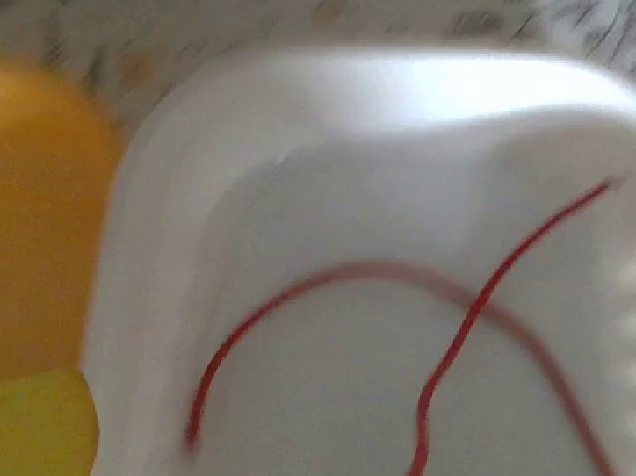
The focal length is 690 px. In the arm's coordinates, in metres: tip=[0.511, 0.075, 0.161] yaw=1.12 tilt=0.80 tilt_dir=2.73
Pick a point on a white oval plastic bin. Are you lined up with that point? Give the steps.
White oval plastic bin: pixel (292, 164)
Going straight down, the gripper lands at: (423, 396)
Offset right in the picture ≈ -0.045 m
Offset up in the picture ≈ 0.080 m
Picture right, in the arm's axes = (cos(yaw), sin(yaw)) = (cos(1.12), sin(1.12)) = (0.436, 0.900)
Picture up, in the arm's axes = (-sin(yaw), cos(yaw)) = (-0.900, 0.436)
Move = offset right × picture right + offset up × picture up = -0.045 × (0.436, 0.900) + 0.080 × (-0.900, 0.436) = (-0.092, -0.006) m
Target = tip + move = (0.511, 0.075) + (-0.092, -0.006) = (0.419, 0.069) m
Length of the move = √((-0.092)² + (-0.006)²) = 0.092 m
Lined up (within 0.02 m)? 0.092 ≥ 0.02, so no
